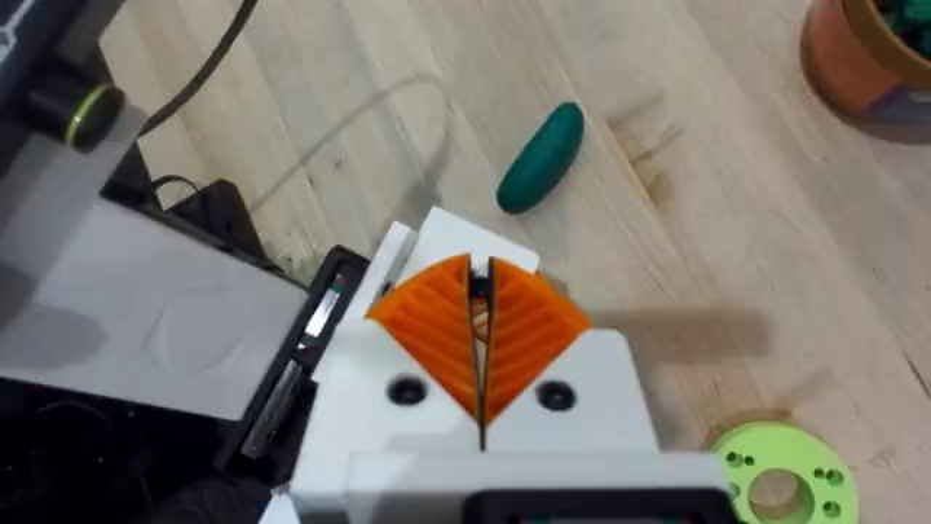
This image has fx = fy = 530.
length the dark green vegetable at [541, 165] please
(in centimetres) 8.9 cm
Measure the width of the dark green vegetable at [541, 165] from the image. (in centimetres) 3.3 cm
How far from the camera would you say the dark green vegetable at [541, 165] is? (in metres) 0.370 m
